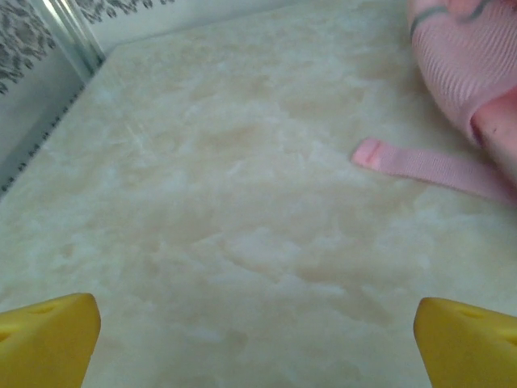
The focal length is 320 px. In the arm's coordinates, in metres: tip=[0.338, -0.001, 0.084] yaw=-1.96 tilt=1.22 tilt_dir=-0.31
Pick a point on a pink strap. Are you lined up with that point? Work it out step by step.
Pink strap: pixel (429, 166)
Where the gripper would land if lowered vertically: (284, 373)
Offset right in the picture ≈ 0.097 m
Offset up in the picture ≈ 0.110 m
Picture right, in the arm's axes = (cos(yaw), sin(yaw)) = (cos(-1.96), sin(-1.96)) = (-0.379, -0.925)
Picture up, in the arm's axes = (-sin(yaw), cos(yaw)) = (0.925, -0.379)
Move = offset right × picture right + offset up × picture up = 0.097 × (-0.379, -0.925) + 0.110 × (0.925, -0.379) = (0.065, -0.131) m
Goal = tip + move = (0.338, -0.001) + (0.065, -0.131) = (0.403, -0.132) m
Distance to move = √(0.065² + (-0.131)²) = 0.146 m
Lined up (within 0.02 m)? 0.146 ≥ 0.02, so no
